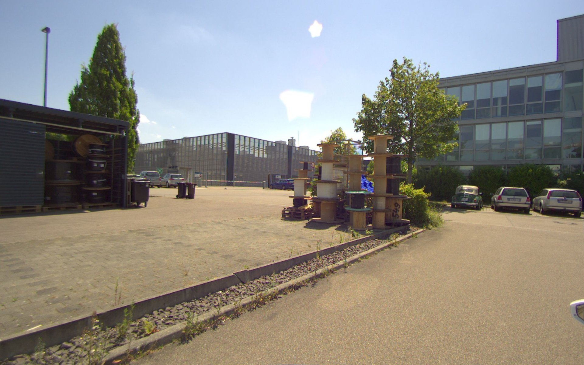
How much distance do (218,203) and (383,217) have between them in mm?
8056

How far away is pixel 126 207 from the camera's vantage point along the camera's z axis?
475 inches

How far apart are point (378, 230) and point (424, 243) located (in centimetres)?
124

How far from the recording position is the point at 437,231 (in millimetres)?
9512

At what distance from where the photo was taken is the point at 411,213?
36.4 feet

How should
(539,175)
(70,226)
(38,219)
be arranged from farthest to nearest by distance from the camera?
(539,175) > (38,219) > (70,226)

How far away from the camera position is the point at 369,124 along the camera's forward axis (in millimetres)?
21845

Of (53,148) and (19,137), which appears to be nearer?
(19,137)

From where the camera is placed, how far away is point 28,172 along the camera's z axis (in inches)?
405

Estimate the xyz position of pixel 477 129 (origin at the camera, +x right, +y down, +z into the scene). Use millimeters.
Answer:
(16655, -4876, 27278)

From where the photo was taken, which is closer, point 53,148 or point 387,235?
point 387,235

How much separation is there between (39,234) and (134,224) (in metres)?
1.95

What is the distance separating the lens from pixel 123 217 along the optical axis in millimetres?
9245

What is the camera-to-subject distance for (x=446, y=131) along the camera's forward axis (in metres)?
22.0

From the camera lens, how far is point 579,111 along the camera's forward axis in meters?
23.6

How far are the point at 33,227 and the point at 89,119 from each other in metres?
6.73

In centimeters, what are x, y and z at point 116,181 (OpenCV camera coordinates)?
(-773, -14, 1306)

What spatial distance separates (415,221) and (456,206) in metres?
10.1

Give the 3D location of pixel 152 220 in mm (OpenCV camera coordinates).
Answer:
(-4216, 1007, 8915)

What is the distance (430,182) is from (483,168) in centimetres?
405

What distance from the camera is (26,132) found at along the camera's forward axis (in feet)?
33.4

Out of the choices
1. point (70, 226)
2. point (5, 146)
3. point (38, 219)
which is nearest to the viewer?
point (70, 226)

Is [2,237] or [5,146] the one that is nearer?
[2,237]
